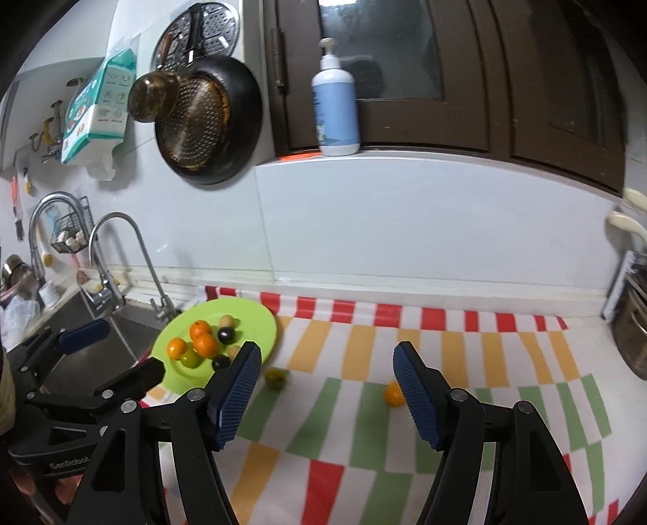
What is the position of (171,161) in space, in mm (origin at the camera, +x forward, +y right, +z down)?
(325, -262, -196)

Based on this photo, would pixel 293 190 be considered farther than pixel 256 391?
Yes

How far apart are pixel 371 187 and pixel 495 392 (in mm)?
323

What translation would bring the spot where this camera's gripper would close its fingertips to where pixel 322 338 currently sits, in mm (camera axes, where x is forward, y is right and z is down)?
(239, -9, 55)

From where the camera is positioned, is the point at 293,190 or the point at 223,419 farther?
the point at 293,190

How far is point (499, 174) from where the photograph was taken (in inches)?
10.36

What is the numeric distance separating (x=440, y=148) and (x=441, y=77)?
12.7 cm

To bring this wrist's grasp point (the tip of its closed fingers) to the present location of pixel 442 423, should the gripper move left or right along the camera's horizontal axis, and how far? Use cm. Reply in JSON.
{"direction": "right", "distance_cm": 3.5}

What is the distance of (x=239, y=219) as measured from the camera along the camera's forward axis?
39.8cm

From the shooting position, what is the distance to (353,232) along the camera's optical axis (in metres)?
0.37

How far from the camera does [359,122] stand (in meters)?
0.34

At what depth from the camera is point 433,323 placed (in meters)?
0.36

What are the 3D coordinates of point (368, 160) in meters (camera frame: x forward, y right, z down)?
(0.306, 0.055, -0.158)

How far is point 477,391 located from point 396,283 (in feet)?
0.69

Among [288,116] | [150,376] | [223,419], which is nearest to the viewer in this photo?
[223,419]

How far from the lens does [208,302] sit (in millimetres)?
437

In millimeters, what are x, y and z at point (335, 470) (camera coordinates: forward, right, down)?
(195, 8, 192)

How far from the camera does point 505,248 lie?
313mm

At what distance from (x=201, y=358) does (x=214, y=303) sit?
0.13 metres

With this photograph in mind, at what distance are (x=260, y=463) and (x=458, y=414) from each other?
0.23 m

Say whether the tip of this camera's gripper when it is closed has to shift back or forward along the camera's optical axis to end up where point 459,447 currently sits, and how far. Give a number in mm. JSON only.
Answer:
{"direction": "back", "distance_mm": 80}

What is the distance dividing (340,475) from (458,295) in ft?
1.01

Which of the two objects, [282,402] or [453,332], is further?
[453,332]

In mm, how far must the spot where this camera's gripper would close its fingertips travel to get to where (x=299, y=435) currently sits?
175

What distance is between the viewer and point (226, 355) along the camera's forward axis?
0.34 metres

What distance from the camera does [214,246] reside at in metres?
0.44

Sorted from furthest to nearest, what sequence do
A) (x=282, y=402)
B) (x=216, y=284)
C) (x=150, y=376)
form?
1. (x=216, y=284)
2. (x=282, y=402)
3. (x=150, y=376)
